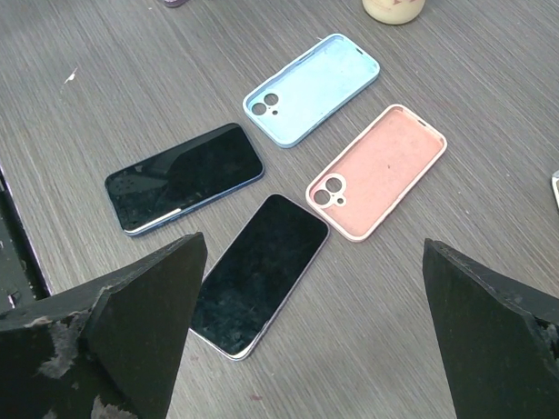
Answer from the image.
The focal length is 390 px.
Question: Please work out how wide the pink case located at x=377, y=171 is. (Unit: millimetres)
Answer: Edge to edge, the pink case located at x=377, y=171 spans 78 millimetres.

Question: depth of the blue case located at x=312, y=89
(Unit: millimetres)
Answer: The z-distance from the camera to the blue case located at x=312, y=89 is 436 millimetres.

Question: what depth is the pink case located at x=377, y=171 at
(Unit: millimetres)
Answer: In camera coordinates, the pink case located at x=377, y=171 has a depth of 401 millimetres.

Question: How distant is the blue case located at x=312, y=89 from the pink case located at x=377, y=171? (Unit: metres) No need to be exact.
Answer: distance from the pink case located at x=377, y=171 to the blue case located at x=312, y=89 is roughly 0.12 metres

